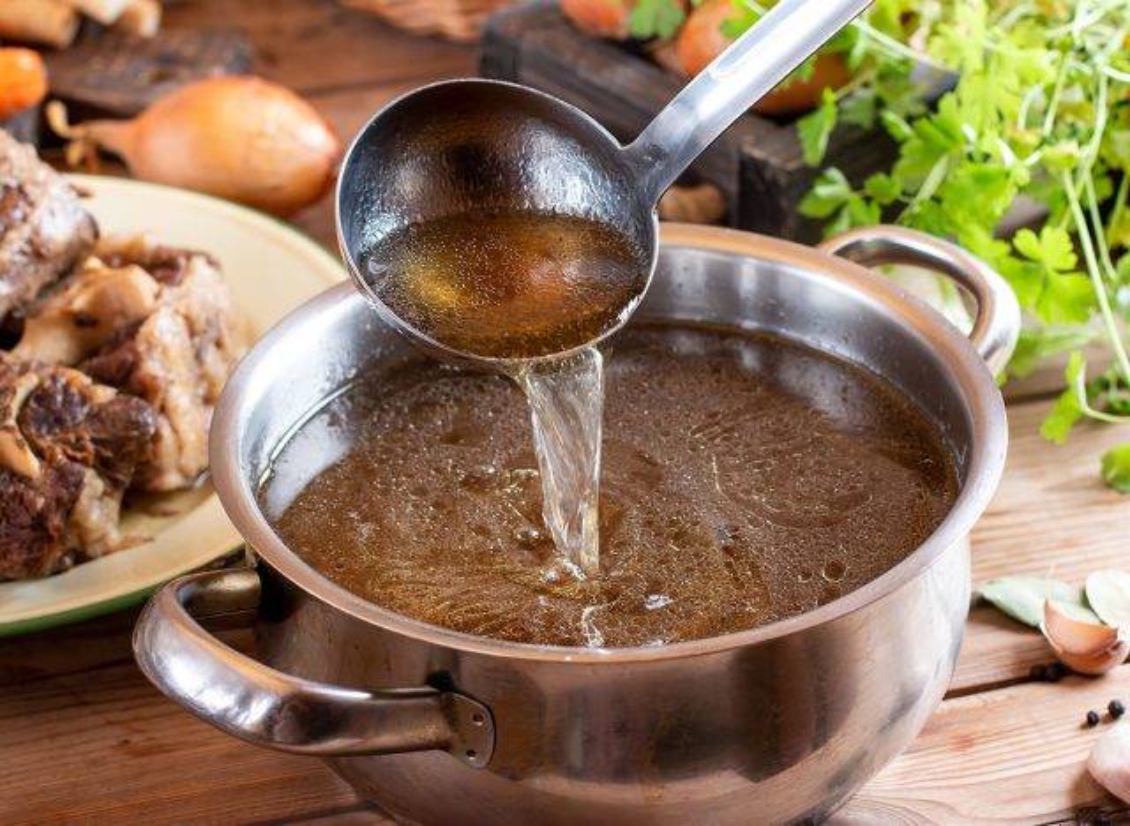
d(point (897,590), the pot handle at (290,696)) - 13.5 cm.
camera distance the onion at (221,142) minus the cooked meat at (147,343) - 16.4 cm.
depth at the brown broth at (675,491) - 62.3 cm.
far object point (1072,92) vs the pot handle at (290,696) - Point (1072,92).
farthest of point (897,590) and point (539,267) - Point (539,267).
